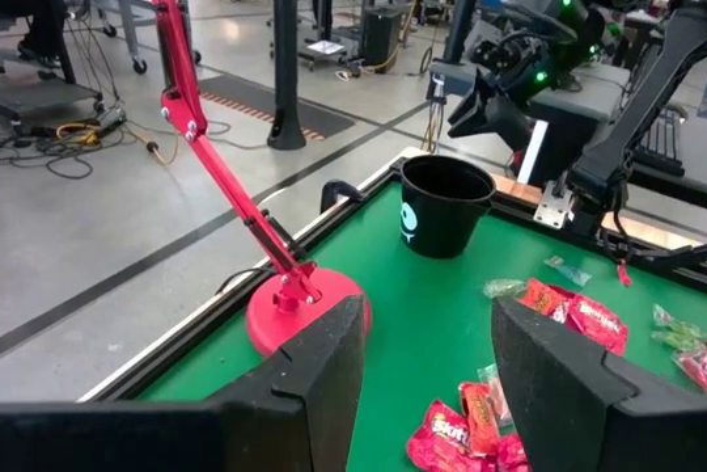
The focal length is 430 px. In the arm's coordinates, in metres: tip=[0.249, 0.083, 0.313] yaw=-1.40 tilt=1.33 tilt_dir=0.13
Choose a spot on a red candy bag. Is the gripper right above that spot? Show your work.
Red candy bag: at (475, 404)
Where the gripper would land: below the picture
Error right in the picture ≈ 0.117 m
Error up in the picture ≈ 0.187 m
Picture right, in the arm's axes = (cos(yaw), sin(yaw)) = (cos(-1.40), sin(-1.40)) = (0.170, -0.985)
Picture up, in the arm's axes = (-sin(yaw), cos(yaw)) = (0.985, 0.170)
Move = error right × picture right + error up × picture up = 0.117 × (0.170, -0.985) + 0.187 × (0.985, 0.170) = (0.204, -0.083) m
Target = tip + move = (0.249, 0.083) + (0.204, -0.083) = (0.453, 0.000) m
Length of the move = √(0.204² + (-0.083)²) = 0.220 m
Lined up (within 0.02 m)? 0.220 ≥ 0.02, so no
